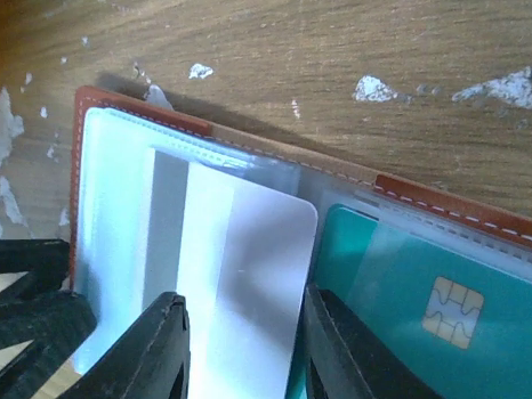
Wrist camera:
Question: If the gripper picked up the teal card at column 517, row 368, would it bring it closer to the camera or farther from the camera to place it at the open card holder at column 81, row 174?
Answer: farther

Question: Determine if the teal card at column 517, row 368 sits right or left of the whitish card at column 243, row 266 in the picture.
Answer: right

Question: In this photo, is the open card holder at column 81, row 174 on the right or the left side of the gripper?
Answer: left

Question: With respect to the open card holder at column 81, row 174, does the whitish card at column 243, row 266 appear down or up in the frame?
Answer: down

